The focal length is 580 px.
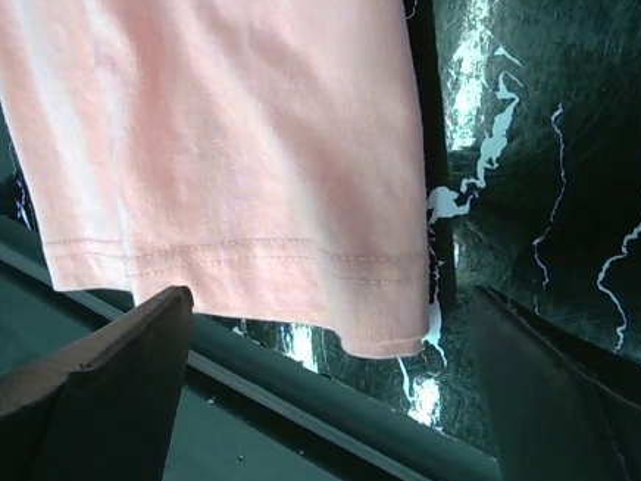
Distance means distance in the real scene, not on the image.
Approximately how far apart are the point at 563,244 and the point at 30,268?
12.26 inches

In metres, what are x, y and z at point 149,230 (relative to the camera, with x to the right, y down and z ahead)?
(-0.061, -0.004, 0.208)

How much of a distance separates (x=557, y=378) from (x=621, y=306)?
63 mm

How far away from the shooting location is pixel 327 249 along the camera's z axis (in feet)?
0.552

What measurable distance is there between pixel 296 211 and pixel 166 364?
7.3cm

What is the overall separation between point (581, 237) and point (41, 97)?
0.224 meters

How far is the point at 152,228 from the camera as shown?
20.8 cm

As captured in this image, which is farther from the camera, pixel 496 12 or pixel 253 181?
pixel 253 181

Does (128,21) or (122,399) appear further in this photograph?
(128,21)

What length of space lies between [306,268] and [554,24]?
10.4 cm

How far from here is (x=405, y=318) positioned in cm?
16.3

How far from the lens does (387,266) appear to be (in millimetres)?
160

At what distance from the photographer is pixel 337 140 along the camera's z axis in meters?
0.163

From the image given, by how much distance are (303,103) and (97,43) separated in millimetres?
78

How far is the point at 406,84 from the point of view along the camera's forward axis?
148 mm

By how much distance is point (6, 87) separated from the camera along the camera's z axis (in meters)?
0.255

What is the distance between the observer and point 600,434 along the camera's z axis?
0.077 meters

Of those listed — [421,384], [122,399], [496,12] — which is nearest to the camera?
[122,399]

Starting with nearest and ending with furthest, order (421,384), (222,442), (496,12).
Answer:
(496,12) → (421,384) → (222,442)

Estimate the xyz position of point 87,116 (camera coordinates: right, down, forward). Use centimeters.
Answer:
(-9.5, -5.0, 23.5)

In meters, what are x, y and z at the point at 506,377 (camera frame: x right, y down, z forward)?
(0.039, 0.028, 0.119)

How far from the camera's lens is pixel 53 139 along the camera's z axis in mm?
256

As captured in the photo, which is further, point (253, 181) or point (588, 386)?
point (253, 181)
